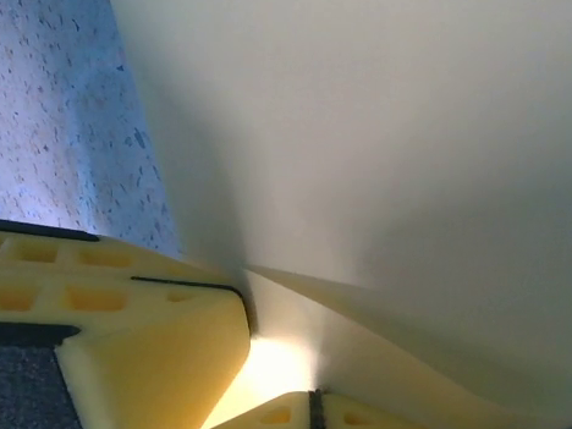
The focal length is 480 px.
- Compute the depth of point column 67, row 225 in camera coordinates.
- Estimated at 17.2 cm.
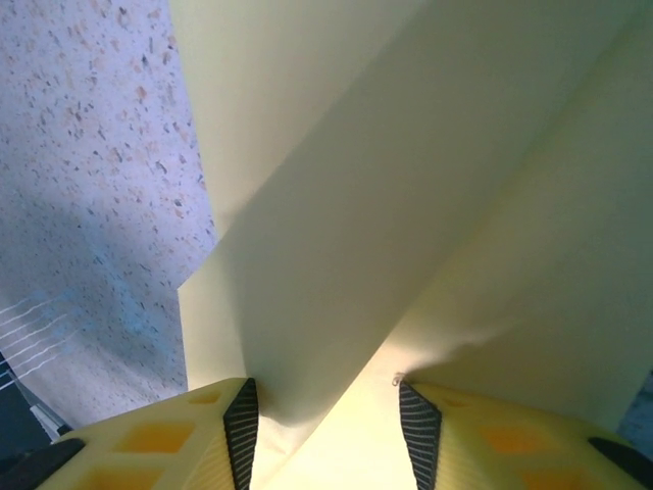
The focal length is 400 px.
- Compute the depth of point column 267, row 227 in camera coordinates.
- Estimated at 9.0 cm.
